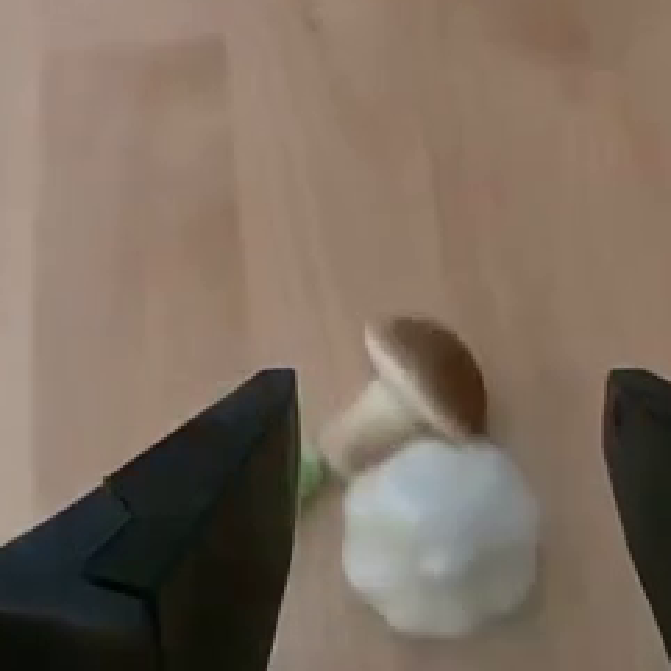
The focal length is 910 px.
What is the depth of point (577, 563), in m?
0.176
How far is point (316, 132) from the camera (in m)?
0.224
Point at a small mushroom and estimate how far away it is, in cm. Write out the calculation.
Location: (427, 399)
Edge pixels: (374, 323), (408, 438)
Apparent size = √((408 − 374)² + (438 − 323)²) = 120 px
Actual size ≈ 2.3 cm
Distance = focal length × actual size / apparent size = 910 × 2.3 / 120 = 17.4 cm
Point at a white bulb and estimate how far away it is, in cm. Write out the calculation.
Location: (438, 508)
Edge pixels: (434, 636), (446, 444)
Apparent size = √((446 − 434)² + (636 − 444)²) = 192 px
Actual size ≈ 3.4 cm
Distance = focal length × actual size / apparent size = 910 × 3.4 / 192 = 16.1 cm
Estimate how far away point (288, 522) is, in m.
0.094
